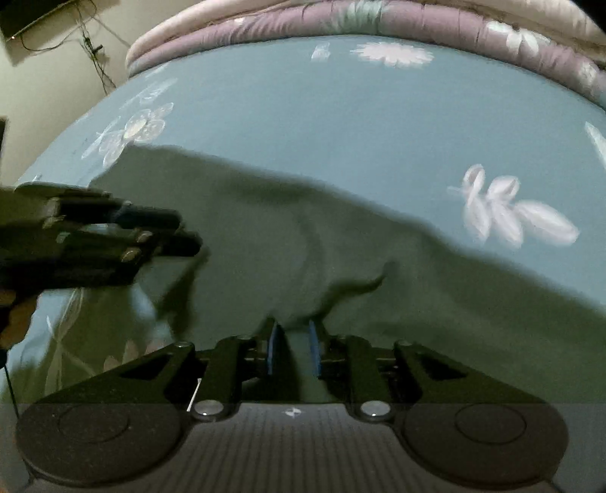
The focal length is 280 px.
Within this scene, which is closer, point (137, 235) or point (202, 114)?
point (137, 235)

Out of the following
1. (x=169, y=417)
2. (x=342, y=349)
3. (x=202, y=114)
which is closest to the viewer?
(x=169, y=417)

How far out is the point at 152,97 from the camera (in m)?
0.501

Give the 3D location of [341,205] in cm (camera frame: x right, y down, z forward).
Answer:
(3.4, -4.0, 19.9)

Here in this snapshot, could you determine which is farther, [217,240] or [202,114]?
[202,114]

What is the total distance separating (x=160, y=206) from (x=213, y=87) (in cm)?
31.8

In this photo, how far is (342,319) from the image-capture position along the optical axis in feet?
0.502

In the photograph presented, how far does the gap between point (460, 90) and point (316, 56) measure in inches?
10.93

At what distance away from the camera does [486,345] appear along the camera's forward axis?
0.126m

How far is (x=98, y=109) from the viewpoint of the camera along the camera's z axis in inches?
26.19

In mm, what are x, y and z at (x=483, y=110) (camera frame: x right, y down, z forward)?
(232, -185, 254)

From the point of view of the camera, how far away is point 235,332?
6.06 inches

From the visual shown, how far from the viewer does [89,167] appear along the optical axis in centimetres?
37.9

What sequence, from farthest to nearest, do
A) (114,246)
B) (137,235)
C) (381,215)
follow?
(381,215)
(137,235)
(114,246)

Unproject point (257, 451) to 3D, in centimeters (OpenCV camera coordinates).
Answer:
(-0.7, 3.5, 4.3)

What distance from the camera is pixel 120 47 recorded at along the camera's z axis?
1115 millimetres

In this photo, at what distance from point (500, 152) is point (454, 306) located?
0.611ft

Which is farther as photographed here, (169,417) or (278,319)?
(278,319)

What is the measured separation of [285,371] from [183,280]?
0.344 ft

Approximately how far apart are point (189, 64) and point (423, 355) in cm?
87.2

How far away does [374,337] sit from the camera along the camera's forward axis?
0.142 metres

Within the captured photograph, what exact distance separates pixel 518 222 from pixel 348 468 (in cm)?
21.8

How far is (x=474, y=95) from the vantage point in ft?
0.905
